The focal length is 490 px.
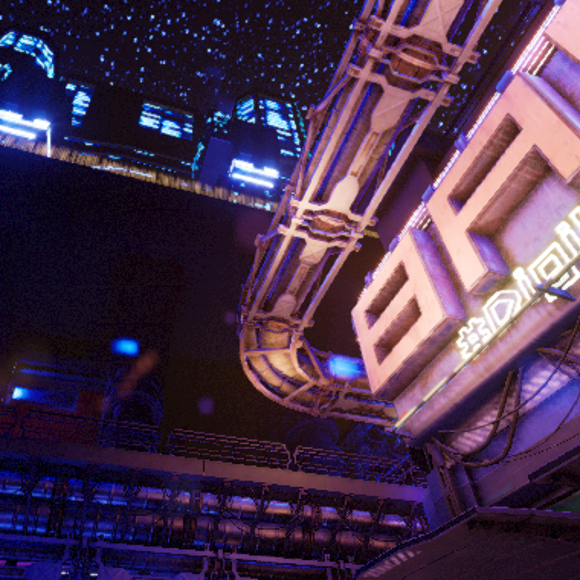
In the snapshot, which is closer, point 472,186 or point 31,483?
point 472,186

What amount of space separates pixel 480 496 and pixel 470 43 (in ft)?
35.9

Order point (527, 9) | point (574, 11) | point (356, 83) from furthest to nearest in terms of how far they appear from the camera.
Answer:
point (527, 9), point (356, 83), point (574, 11)

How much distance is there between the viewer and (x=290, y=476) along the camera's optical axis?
1857 cm

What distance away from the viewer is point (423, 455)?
51.0 feet

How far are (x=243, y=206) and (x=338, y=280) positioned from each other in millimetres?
19167

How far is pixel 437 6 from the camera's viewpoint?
42.5 feet

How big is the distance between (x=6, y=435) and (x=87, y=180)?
205ft

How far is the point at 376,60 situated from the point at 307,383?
1370cm

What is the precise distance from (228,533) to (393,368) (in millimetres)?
10233

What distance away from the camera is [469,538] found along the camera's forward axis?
6.77 m

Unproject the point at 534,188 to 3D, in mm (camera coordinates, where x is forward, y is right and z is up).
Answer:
(11303, 4934, 1977)

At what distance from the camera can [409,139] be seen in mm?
15108

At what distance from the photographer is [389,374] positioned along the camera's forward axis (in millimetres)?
13265

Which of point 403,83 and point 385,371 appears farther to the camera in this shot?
point 403,83

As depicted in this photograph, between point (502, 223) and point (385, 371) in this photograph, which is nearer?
point (502, 223)

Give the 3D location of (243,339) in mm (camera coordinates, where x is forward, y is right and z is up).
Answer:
(19952, -1976, -2103)

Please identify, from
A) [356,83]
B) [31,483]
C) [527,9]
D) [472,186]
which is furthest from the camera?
[527,9]

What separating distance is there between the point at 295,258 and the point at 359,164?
4302mm

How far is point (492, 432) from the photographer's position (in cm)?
1102

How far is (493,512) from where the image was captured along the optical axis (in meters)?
6.19

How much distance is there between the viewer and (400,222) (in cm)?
2188

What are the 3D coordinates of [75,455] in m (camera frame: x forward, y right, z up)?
(15.75, -7.55, -5.83)
